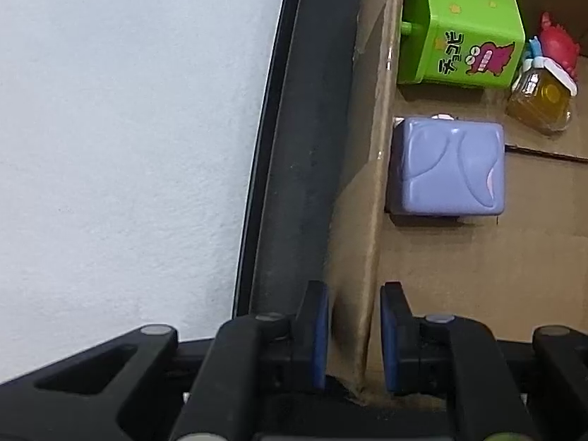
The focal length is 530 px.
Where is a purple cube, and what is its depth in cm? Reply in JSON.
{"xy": [447, 168], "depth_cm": 20.6}
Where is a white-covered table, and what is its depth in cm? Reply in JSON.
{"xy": [44, 16], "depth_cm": 26.2}
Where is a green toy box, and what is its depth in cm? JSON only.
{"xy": [461, 30], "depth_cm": 22.1}
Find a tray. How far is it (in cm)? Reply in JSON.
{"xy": [284, 122], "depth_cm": 25.7}
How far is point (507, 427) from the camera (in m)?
0.06
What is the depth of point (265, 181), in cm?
24.0
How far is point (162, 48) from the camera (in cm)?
26.4
